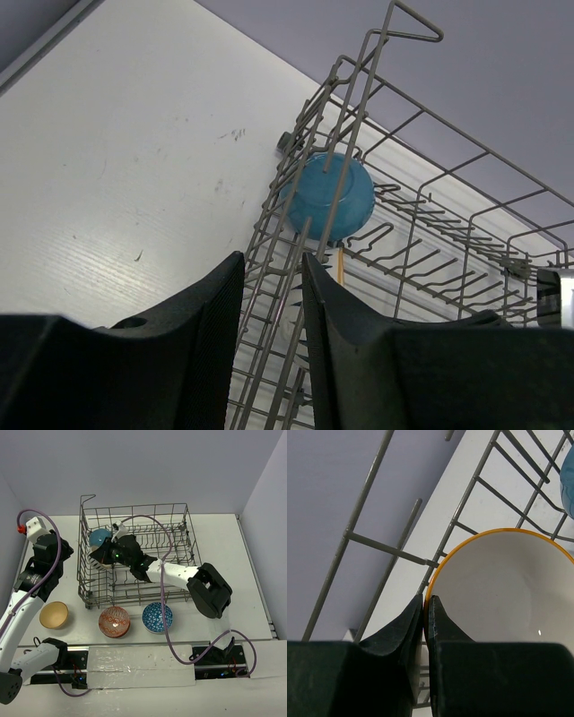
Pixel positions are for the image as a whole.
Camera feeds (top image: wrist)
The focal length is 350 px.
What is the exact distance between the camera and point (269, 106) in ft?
1.742

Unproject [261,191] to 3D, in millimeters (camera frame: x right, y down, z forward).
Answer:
(-33, -36, 483)

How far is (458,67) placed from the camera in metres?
0.473

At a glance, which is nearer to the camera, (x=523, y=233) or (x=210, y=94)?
(x=210, y=94)

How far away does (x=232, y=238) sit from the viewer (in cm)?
44.6

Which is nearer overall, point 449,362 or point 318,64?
point 449,362

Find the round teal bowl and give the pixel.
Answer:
(327, 199)

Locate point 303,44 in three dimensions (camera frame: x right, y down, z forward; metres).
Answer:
(0.027, -0.262, 0.528)

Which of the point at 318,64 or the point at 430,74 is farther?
the point at 318,64

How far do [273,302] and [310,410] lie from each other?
14.42 inches

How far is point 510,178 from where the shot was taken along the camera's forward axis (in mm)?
598

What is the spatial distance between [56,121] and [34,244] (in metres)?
0.147

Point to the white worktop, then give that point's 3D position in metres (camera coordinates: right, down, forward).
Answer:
[117, 170], at (-0.201, -0.056, 0.416)

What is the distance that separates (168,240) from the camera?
0.415 metres

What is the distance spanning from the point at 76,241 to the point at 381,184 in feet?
1.342

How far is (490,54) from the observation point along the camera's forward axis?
1.458ft

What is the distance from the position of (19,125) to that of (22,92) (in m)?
0.045

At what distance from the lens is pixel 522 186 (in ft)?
1.985

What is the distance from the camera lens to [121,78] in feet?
1.486
